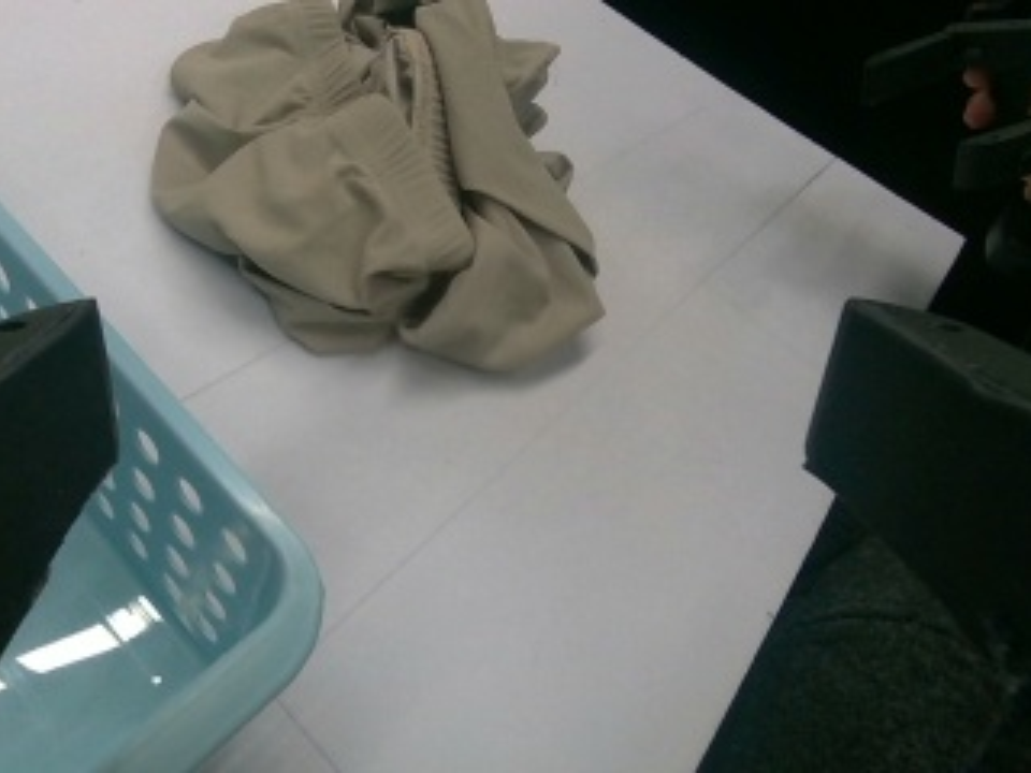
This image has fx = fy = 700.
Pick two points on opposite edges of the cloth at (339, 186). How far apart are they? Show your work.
Actual size ≈ 17.8 cm
Endpoints: (153, 186), (568, 186)
Apparent size = 568 − 153 = 415 px
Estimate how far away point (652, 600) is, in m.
0.247
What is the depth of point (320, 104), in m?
0.340
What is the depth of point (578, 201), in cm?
38.9
